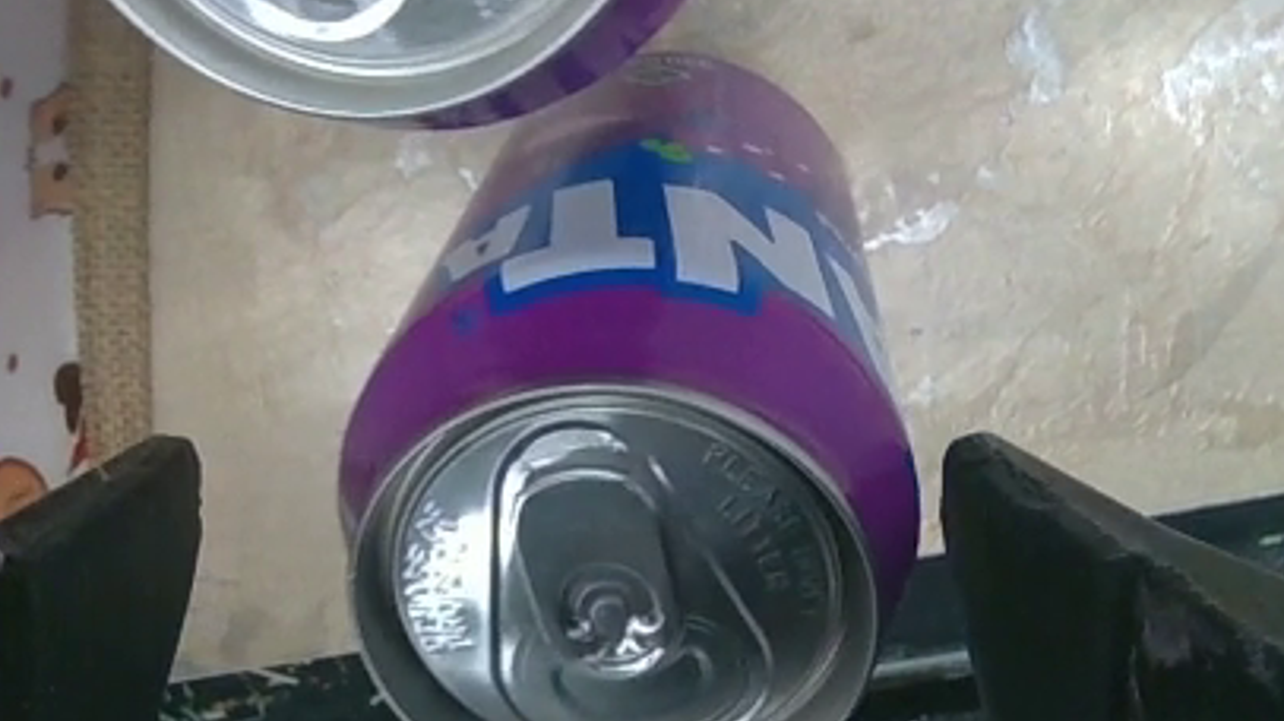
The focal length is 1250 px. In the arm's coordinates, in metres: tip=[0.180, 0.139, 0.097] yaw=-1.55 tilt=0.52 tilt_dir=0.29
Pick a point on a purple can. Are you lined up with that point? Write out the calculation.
Purple can: at (634, 475)
Going straight down, the gripper lands at: (571, 464)
Error right in the image ≈ 0.010 m
Error up in the image ≈ 0.015 m
Image right, in the arm's axes = (cos(yaw), sin(yaw)) = (cos(-1.55), sin(-1.55)) = (0.021, -1.000)
Image up, in the arm's axes = (-sin(yaw), cos(yaw)) = (1.000, 0.021)
Move = error right × image right + error up × image up = 0.010 × (0.021, -1.000) + 0.015 × (1.000, 0.021) = (0.015, -0.010) m
New position = tip + move = (0.180, 0.139) + (0.015, -0.010) = (0.195, 0.129) m
Distance to move = √(0.015² + (-0.010)²) = 0.018 m
Lined up (within 0.02 m)? 0.018 < 0.02, so yes
